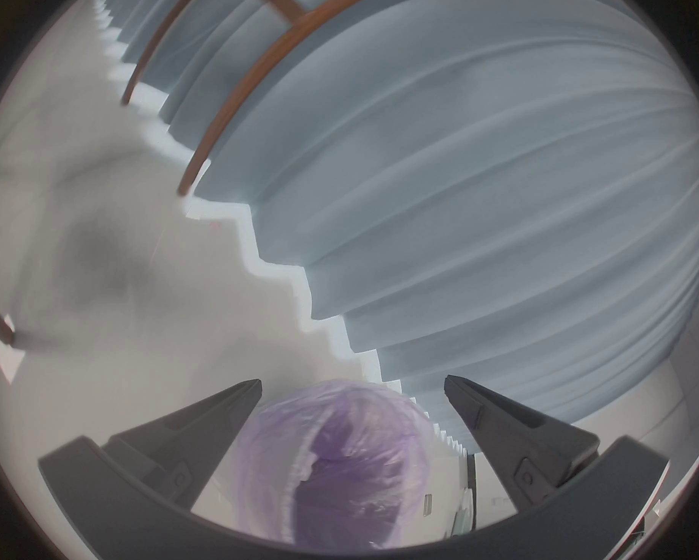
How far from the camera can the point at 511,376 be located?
57.1 centimetres

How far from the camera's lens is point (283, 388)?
14.55 inches

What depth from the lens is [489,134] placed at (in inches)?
8.80

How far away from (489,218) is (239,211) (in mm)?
541

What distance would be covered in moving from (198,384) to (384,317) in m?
0.441

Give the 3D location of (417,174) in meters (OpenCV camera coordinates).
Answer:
(0.113, -0.175, 0.295)

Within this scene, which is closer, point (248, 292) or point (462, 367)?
point (248, 292)

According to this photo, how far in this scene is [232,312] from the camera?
344 mm

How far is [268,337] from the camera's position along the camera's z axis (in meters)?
0.393

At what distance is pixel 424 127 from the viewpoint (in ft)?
0.804

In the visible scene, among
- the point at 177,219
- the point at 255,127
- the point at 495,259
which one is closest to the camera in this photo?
the point at 255,127

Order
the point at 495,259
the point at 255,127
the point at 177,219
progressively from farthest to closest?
the point at 495,259 > the point at 177,219 > the point at 255,127

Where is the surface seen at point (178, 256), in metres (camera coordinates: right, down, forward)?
(-0.310, -0.044, 0.285)

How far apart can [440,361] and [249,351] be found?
541mm

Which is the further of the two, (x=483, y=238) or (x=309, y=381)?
(x=309, y=381)

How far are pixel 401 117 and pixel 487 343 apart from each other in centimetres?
60.8

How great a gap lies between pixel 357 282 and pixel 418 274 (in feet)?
0.438

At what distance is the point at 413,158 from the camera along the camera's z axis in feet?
0.852

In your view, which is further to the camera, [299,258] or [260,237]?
[299,258]

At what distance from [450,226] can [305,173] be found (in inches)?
11.59

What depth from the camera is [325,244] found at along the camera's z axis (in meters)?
0.443

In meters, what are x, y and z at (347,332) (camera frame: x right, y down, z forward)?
(-0.007, 0.155, 0.570)

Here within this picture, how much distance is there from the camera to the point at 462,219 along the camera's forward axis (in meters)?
0.338
